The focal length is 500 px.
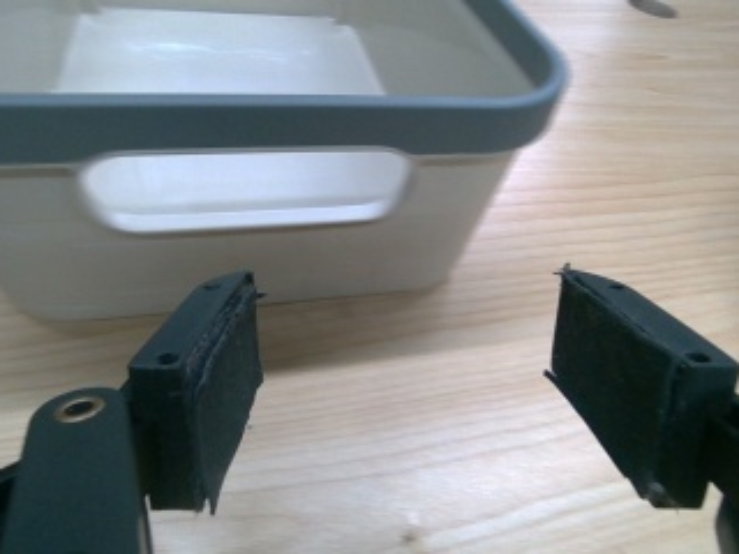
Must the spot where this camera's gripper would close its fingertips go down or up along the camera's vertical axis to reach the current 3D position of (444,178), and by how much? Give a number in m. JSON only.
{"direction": "up", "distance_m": 0.037}

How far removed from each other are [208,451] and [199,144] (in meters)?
0.073

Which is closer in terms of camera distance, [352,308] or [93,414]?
[93,414]

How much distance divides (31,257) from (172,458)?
4.05 inches

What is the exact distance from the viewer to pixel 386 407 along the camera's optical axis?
16.9 centimetres

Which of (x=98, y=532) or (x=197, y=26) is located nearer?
(x=98, y=532)

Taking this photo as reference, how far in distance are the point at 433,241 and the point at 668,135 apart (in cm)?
24.0

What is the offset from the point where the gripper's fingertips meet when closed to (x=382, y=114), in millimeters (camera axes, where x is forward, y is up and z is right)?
(8, 47, -3)

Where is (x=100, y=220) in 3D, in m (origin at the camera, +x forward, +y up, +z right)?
(0.129, 0.015, -0.071)

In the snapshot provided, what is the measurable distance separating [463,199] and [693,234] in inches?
6.59

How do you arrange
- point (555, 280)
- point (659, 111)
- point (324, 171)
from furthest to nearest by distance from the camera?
point (659, 111) → point (324, 171) → point (555, 280)

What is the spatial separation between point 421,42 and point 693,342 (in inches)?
8.32

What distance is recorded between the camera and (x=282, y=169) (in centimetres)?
24.4

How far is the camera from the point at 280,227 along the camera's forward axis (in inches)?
5.90

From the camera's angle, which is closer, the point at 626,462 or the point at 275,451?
the point at 626,462

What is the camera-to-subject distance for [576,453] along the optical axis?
169 mm

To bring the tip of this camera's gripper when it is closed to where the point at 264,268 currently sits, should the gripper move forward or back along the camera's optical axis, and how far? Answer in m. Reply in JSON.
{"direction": "forward", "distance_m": 0.054}

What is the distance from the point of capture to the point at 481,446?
16.5cm

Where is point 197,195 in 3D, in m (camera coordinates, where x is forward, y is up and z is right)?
(0.224, 0.037, -0.078)

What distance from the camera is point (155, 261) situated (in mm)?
151

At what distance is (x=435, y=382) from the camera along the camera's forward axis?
0.586 feet

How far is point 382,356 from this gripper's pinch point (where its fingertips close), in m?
0.072

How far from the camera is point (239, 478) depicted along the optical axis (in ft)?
0.479

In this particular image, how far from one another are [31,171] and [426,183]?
0.103m

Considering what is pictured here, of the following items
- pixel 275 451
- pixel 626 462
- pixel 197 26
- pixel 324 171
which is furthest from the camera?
pixel 197 26

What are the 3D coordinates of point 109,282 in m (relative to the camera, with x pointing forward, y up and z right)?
(0.156, -0.002, -0.082)

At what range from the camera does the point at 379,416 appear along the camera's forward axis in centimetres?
16.6
